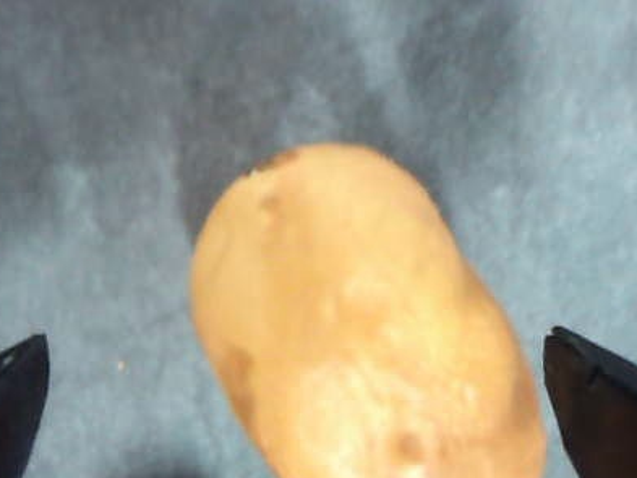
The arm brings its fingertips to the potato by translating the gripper 0.012 m to the right, 0.001 m up and 0.001 m back.
